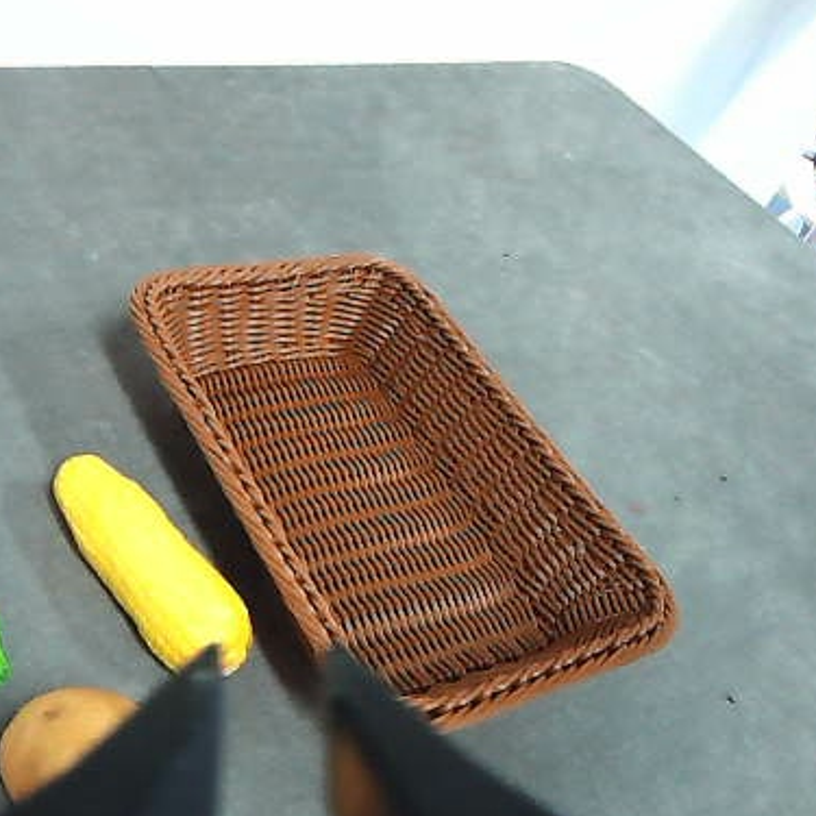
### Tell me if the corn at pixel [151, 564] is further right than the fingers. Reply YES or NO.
NO

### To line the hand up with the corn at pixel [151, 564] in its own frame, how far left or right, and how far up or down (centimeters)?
The sideways and vertical offset from the gripper's axis to the corn at pixel [151, 564] is 5.5 cm to the left and 12.2 cm down.

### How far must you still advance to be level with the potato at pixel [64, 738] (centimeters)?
Ignoring sideways offset, the potato at pixel [64, 738] is ahead of the fingertips along the approach axis by 19.2 cm.

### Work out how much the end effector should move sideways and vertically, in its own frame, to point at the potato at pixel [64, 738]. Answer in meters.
Aligning the claw with the potato at pixel [64, 738] in the end effector's frame takes 0.077 m to the left and 0.146 m down.

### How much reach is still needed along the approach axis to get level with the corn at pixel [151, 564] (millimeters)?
The approach depth from the fingertips to the corn at pixel [151, 564] is about 289 mm.

